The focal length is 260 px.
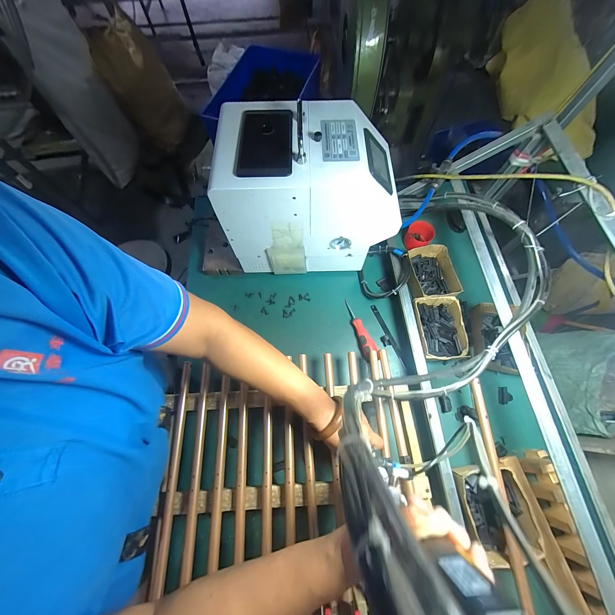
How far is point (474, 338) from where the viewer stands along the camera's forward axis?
599 millimetres

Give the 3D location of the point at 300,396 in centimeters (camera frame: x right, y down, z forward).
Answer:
(-1.1, 14.1, 40.8)

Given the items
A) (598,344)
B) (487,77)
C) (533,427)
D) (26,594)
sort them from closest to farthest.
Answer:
(26,594), (533,427), (598,344), (487,77)

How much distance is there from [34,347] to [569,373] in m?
1.063

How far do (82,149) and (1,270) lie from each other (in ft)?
8.810

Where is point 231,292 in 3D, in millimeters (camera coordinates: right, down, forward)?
(-197, -38, 669)

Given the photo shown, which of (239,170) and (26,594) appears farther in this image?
(239,170)

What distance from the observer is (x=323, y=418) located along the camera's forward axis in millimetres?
410

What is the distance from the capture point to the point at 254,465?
0.515m

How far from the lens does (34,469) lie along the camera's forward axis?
0.189 meters

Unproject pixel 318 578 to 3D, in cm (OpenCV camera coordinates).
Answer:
(1.1, 25.5, 24.3)

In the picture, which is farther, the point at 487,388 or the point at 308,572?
the point at 487,388

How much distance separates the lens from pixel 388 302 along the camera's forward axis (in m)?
0.629

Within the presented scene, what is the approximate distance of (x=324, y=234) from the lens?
0.528 metres

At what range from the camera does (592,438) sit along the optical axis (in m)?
0.653

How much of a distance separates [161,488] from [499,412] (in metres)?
0.691

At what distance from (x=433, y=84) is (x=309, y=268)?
28.59 inches

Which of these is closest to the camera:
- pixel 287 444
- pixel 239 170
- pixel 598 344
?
pixel 239 170

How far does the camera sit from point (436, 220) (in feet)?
2.436

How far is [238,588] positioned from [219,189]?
49.8cm

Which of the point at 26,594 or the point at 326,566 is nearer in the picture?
the point at 26,594

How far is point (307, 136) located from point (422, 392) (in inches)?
19.20

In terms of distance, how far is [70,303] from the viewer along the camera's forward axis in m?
0.201
